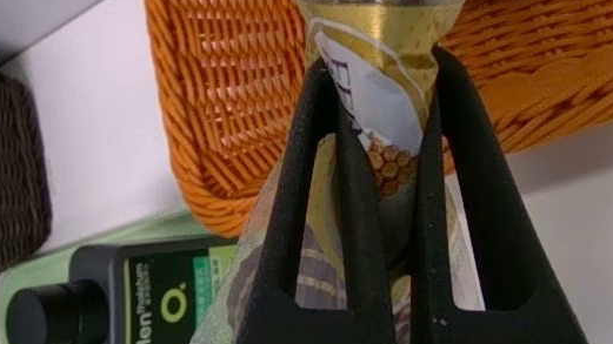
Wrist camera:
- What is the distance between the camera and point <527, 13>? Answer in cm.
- 32.7 centimetres or so.
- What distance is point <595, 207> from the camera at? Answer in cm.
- Roughly 32.5 centimetres from the viewpoint.
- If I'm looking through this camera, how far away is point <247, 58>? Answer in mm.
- About 383 millimetres.
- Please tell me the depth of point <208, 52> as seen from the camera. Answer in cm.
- I'd say 37.2 centimetres.
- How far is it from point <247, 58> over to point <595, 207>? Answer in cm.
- I'd say 17.8 centimetres.
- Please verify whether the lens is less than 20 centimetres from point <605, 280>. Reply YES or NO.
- NO
